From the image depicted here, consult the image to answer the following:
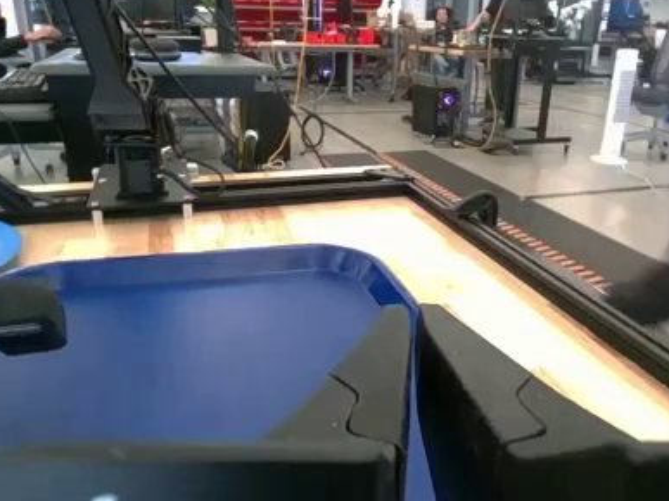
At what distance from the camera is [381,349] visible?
83mm

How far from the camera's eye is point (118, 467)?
36 millimetres

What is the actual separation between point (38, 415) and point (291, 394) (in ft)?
0.519

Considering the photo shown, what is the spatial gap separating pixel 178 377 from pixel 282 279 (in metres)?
0.174

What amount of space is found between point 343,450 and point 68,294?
53.6 centimetres

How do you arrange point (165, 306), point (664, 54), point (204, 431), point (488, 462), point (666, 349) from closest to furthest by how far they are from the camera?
point (488, 462), point (204, 431), point (666, 349), point (165, 306), point (664, 54)

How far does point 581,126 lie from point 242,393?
563.2 centimetres

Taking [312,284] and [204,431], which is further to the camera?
[312,284]

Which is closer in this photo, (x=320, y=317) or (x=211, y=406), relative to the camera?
(x=211, y=406)

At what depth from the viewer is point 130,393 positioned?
38.4 cm

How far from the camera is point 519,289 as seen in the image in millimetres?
540

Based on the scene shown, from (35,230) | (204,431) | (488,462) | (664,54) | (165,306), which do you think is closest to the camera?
(488,462)

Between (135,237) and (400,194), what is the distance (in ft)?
1.242

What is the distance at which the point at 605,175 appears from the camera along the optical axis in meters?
4.320

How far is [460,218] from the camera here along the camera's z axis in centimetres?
69.5

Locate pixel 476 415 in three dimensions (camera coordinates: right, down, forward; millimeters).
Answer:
(17, 20, 68)

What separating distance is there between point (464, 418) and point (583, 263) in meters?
3.009

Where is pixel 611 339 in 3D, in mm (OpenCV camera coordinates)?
(227, 73, 450)

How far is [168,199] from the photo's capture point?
72.7 cm

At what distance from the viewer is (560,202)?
3.683 m

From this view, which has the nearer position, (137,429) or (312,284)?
(137,429)

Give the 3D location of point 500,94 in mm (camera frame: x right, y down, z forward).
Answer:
(1468, -1381, 4847)

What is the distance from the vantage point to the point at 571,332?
463mm
